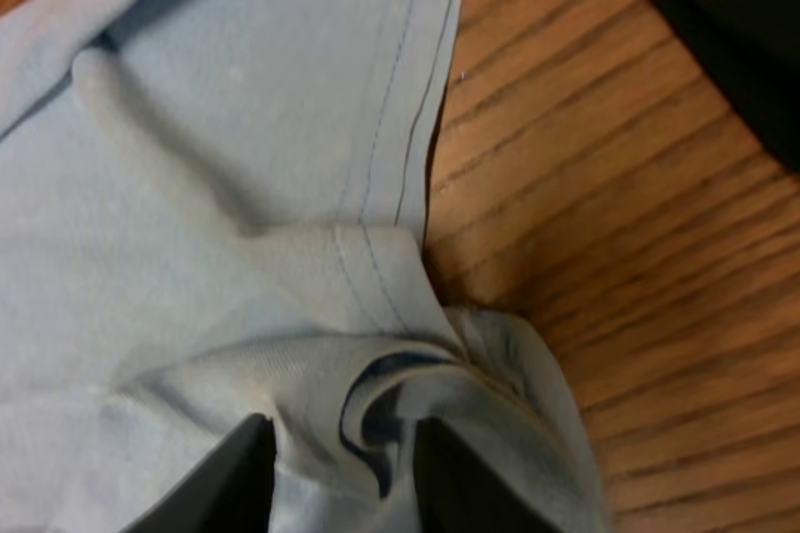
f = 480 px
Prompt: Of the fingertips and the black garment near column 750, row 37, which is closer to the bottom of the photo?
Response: the fingertips

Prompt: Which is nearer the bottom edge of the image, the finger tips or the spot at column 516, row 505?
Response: the spot at column 516, row 505

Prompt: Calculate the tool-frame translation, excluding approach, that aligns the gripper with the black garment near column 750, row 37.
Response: right by 0.083 meters, up by 0.073 meters

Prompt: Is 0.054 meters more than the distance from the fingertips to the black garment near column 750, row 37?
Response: nope

